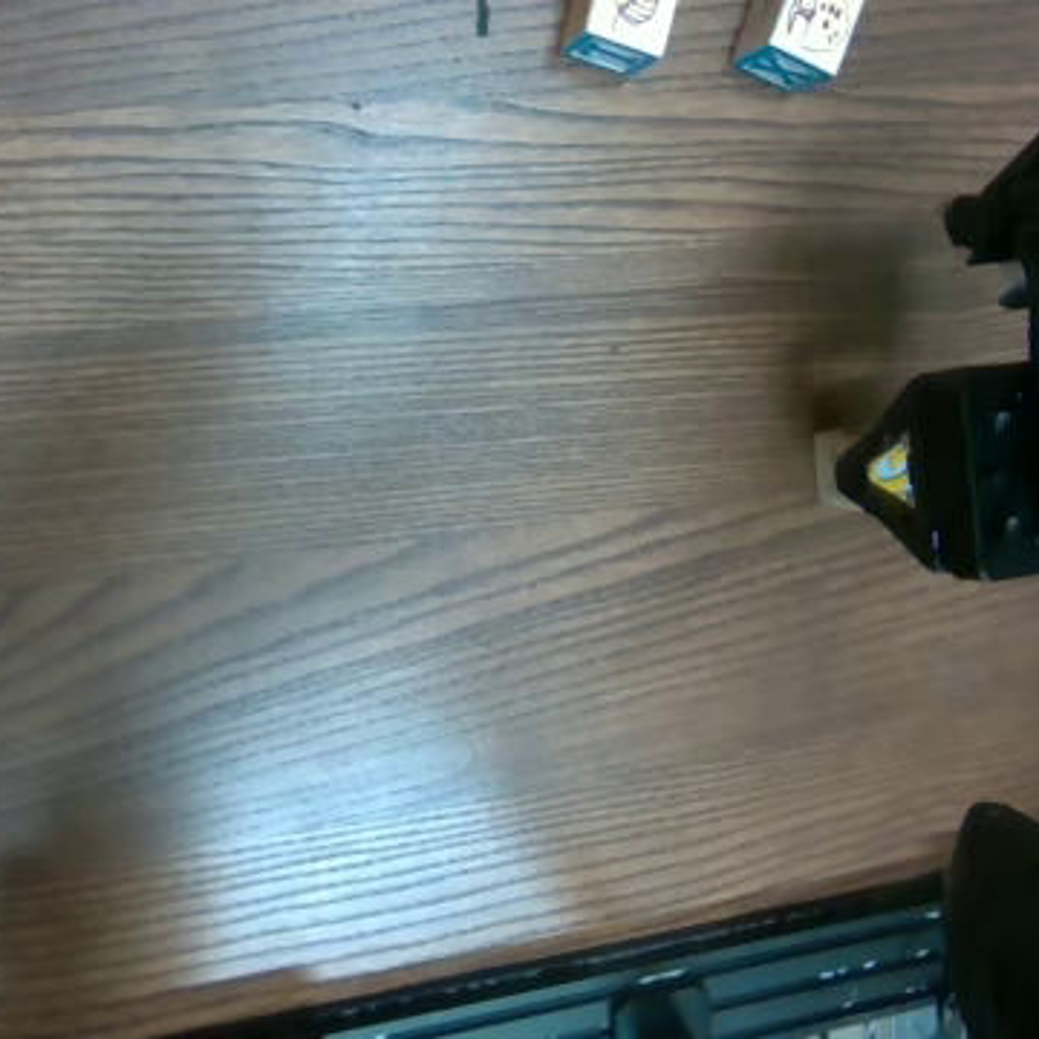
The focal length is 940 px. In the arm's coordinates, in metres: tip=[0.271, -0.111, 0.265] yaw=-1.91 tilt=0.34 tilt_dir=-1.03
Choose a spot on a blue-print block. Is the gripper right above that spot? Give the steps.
Blue-print block: at (769, 62)
Going straight down, the gripper lands at: (285, 470)
Offset right in the picture ~ 0.178 m
Offset up in the picture ~ 0.153 m
Picture right, in the arm's axes = (cos(yaw), sin(yaw)) = (cos(-1.91), sin(-1.91)) = (-0.333, -0.943)
Picture up, in the arm's axes = (-sin(yaw), cos(yaw)) = (0.943, -0.333)
Move = offset right * picture right + offset up * picture up = 0.178 * (-0.333, -0.943) + 0.153 * (0.943, -0.333) = (0.085, -0.219) m
New position = tip + move = (0.271, -0.111) + (0.085, -0.219) = (0.356, -0.330) m
Distance to move = sqrt(0.085**2 + (-0.219)**2) = 0.235 m
Lined up (within 0.02 m)? 0.235 >= 0.02, so no
